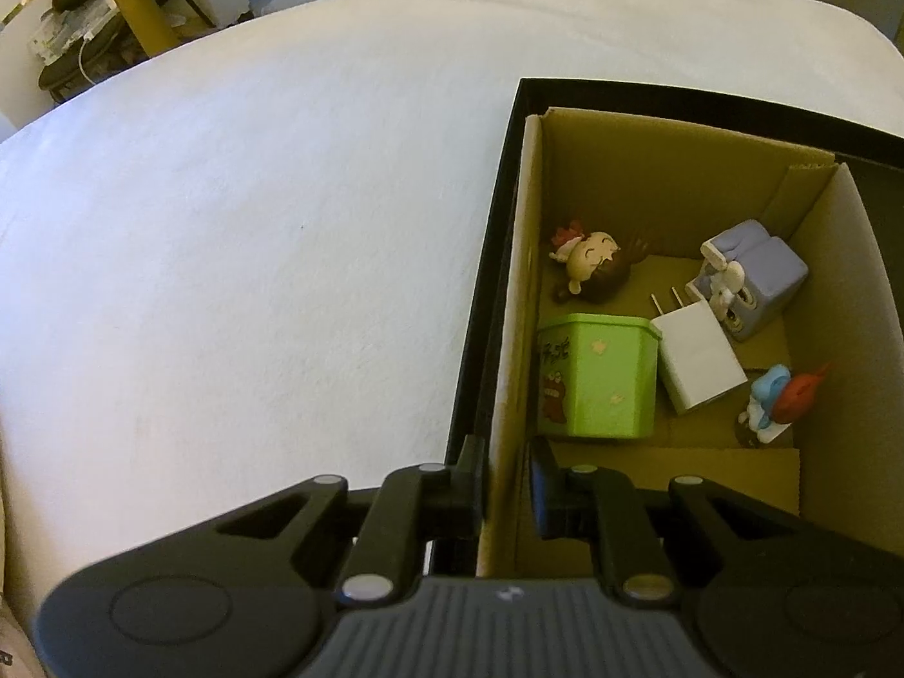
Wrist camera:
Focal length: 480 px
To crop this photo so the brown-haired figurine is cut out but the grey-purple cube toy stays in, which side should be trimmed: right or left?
Left
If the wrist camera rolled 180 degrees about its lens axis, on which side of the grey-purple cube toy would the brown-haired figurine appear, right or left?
Right
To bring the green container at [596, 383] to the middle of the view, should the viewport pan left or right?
Right
